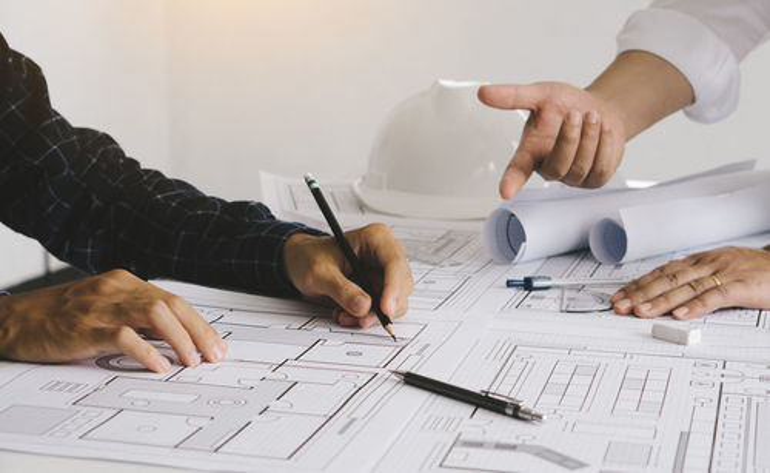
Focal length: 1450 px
- For a two-finger grasp, how wide is the white eraser?
- about 0.02 m
- For a two-finger grasp, how wide is the white hard hat?
- about 0.23 m
- How far does the white eraser extend at its longest?
- about 0.04 m
- Guess how far the pencil @ (350, 254) is from the lens.
- about 1.42 m
